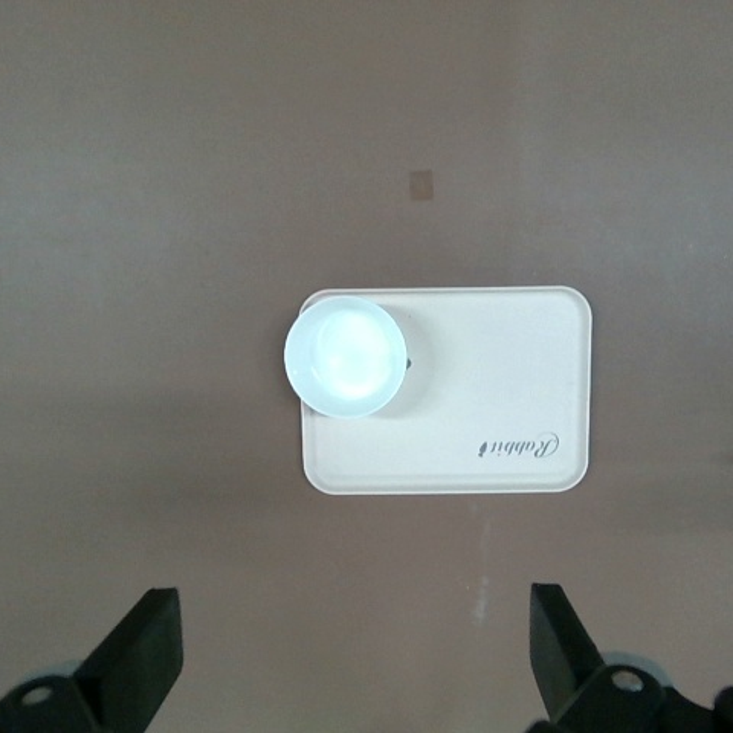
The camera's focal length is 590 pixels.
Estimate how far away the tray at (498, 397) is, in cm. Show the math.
Actual span: about 21.9 cm
Edges: (445, 289), (445, 492)
Apparent span = 492 - 289 = 203 px
Depth = focal length * actual span / apparent span = 590 * 21.9 / 203 = 63.7 cm
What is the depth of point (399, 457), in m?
0.642
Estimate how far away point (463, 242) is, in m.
0.615
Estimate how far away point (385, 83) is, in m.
0.596
